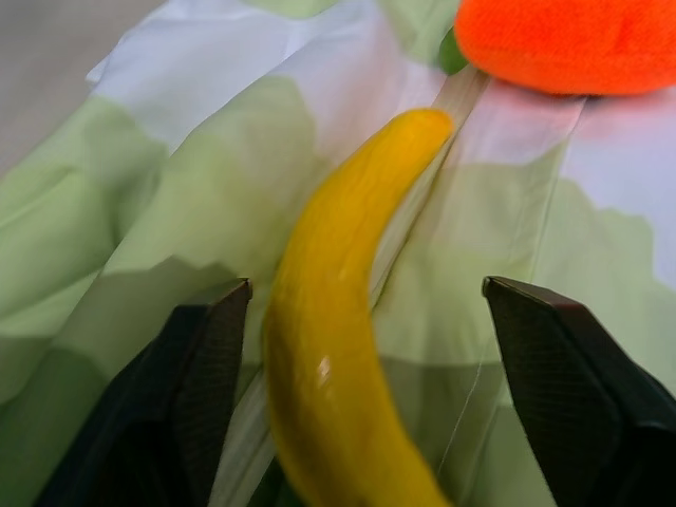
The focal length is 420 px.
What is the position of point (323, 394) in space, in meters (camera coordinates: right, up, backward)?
(-0.002, -0.030, -0.087)

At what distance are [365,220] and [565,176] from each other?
80 millimetres

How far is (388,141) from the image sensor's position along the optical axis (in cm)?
12.5

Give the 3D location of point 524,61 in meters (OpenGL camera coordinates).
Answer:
(0.067, 0.067, -0.145)

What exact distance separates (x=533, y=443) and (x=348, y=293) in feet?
0.162

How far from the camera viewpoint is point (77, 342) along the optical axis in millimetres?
87

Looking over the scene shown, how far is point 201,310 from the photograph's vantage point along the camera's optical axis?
0.077m

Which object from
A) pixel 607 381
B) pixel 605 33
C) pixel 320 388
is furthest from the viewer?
pixel 605 33

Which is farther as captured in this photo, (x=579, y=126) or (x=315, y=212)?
(x=579, y=126)

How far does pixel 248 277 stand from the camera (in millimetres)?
113

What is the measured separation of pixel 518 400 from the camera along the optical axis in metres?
0.087

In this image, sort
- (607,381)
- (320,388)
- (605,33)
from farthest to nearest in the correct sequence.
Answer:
(605,33) → (320,388) → (607,381)

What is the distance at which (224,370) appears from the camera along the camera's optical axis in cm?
8.2

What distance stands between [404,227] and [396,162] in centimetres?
2.2

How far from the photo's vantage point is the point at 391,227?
0.126m

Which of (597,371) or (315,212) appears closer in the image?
(597,371)

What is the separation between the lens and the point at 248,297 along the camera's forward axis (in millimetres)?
102

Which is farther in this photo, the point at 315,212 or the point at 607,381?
the point at 315,212

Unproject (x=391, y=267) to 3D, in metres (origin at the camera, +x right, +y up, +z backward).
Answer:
(0.018, -0.005, -0.129)

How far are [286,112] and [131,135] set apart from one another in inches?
2.00

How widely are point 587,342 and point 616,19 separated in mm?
114

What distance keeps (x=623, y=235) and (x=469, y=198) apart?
0.050 metres

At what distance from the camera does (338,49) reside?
15.0 cm
